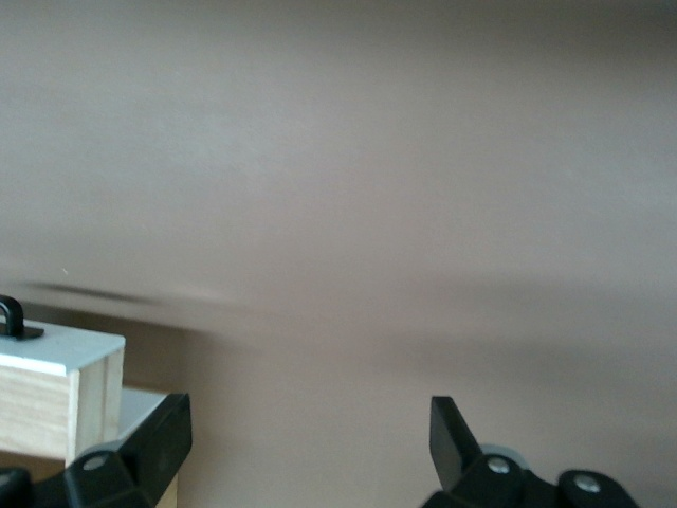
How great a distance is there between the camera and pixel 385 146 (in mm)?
467

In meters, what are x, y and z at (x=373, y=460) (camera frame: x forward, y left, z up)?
(0.520, -0.042, -0.262)

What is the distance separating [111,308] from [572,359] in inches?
22.66

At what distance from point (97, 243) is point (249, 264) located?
0.657 feet

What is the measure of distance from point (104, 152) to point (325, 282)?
31.7 cm

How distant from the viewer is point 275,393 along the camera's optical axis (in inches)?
20.53

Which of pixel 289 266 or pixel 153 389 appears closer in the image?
pixel 289 266

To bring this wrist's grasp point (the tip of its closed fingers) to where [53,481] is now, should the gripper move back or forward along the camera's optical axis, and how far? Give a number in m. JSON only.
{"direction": "back", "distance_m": 0.057}

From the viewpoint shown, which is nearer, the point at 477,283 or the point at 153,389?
the point at 477,283

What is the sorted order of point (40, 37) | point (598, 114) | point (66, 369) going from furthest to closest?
1. point (40, 37)
2. point (598, 114)
3. point (66, 369)

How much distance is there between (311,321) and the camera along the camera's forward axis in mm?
504

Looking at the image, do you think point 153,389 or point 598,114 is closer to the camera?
point 598,114

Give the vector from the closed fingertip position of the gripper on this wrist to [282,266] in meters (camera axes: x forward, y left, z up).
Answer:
(0.334, 0.060, 0.047)

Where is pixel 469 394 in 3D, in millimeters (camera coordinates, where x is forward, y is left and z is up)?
(496, -156, -168)

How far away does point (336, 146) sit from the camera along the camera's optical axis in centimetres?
47.3

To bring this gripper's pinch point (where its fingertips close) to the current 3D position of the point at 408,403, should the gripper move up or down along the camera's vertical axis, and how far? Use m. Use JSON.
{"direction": "down", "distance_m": 0.123}

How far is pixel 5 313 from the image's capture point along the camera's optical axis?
377 mm

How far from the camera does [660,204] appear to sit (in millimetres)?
445

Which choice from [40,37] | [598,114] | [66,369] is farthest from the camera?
[40,37]

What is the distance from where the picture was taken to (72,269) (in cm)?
52.7

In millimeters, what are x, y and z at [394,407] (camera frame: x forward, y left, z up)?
(508, -66, -189)

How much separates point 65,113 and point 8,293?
25.2 centimetres

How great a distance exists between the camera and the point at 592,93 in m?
0.437

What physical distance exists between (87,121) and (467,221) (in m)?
0.475

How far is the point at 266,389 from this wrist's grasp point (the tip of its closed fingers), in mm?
385

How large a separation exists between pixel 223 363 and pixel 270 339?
71 mm

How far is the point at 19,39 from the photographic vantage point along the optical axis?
0.496 metres
